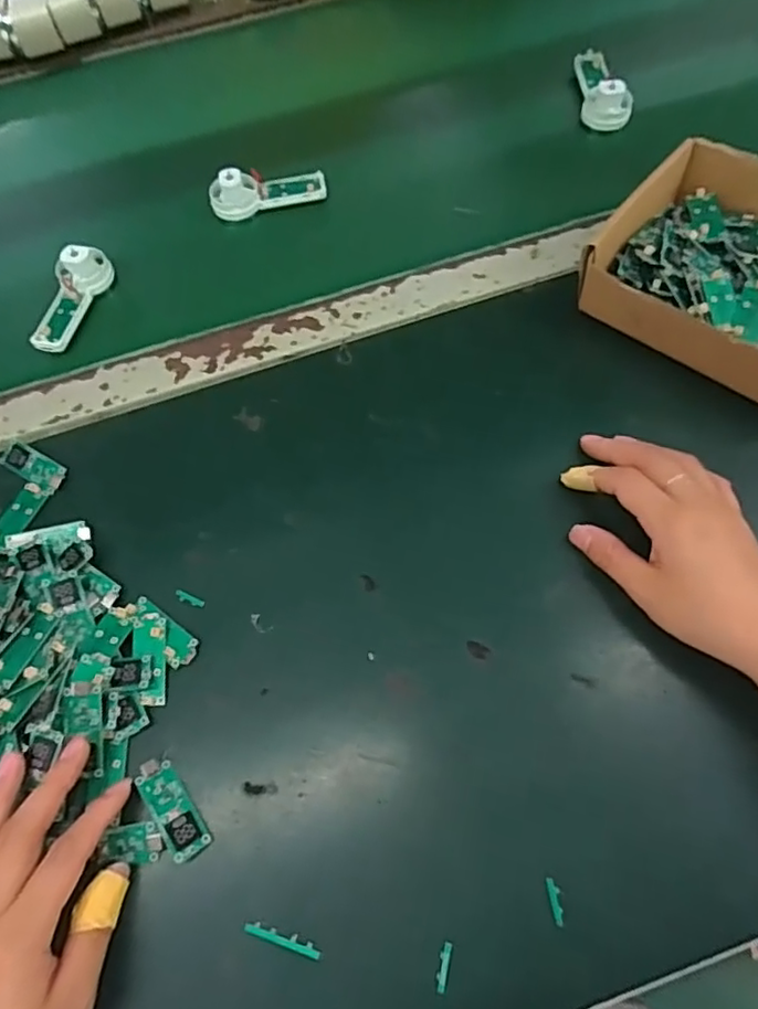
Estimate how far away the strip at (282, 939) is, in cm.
30.7
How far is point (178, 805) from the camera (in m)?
0.330
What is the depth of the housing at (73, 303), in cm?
48.7
